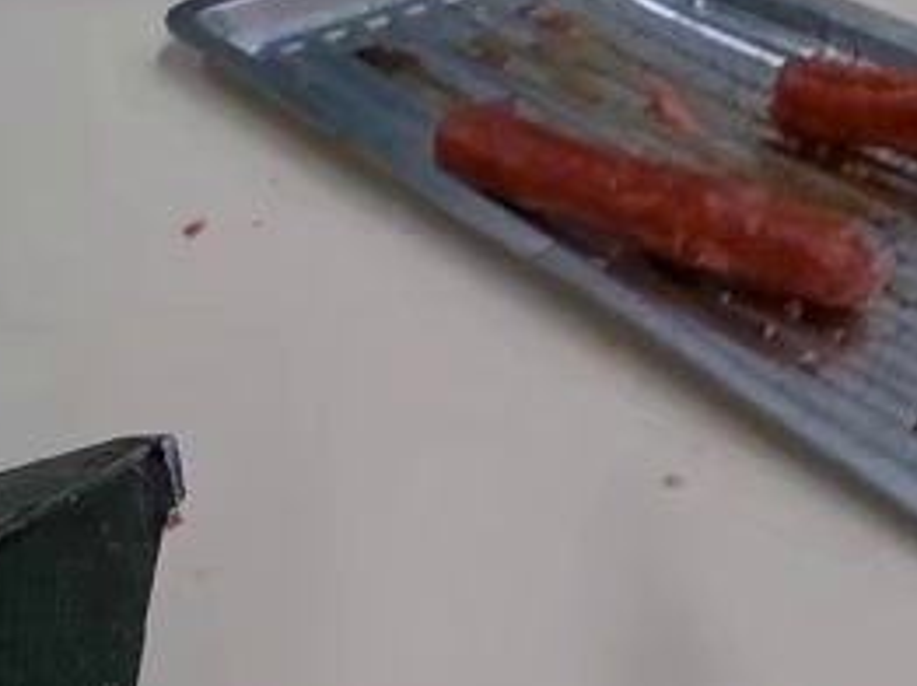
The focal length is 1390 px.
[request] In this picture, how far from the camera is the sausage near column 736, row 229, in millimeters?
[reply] 258 millimeters
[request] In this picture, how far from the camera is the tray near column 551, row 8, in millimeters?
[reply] 371 millimeters
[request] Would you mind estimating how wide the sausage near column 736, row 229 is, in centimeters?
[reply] 1.7 centimeters
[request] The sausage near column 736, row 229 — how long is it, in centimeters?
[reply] 9.5 centimeters
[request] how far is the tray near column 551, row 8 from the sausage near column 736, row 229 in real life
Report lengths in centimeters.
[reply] 14.0 centimeters
